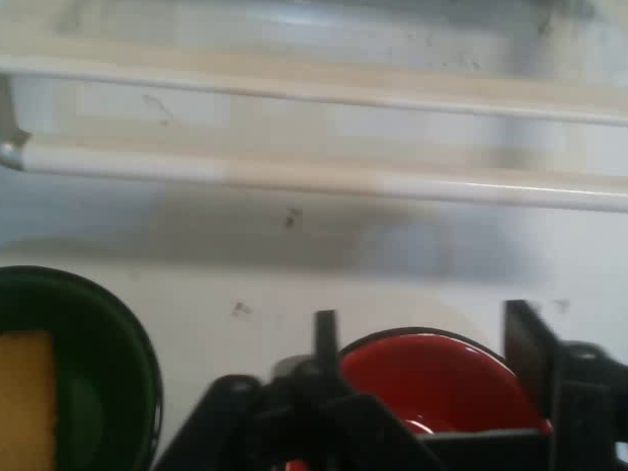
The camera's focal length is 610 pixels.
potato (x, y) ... no potato in view
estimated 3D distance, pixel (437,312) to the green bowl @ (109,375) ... 20.8 centimetres
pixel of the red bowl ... (433,379)
